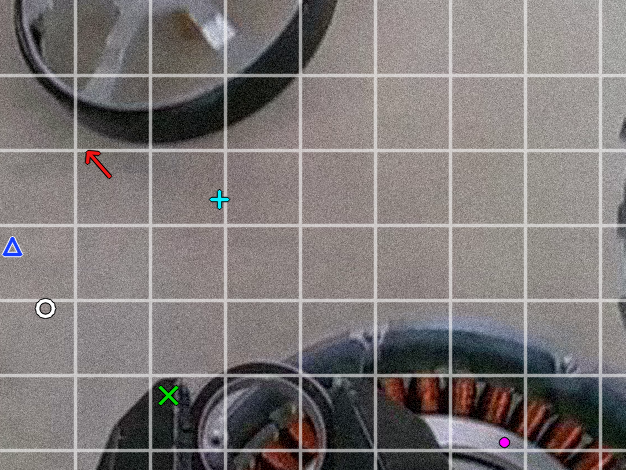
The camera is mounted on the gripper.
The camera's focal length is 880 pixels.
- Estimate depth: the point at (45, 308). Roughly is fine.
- about 173 mm
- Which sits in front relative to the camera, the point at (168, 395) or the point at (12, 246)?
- the point at (168, 395)
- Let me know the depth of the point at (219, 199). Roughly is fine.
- about 187 mm
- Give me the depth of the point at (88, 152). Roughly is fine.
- about 194 mm
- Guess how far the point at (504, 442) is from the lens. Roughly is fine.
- about 129 mm
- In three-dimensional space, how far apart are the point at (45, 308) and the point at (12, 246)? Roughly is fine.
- about 18 mm
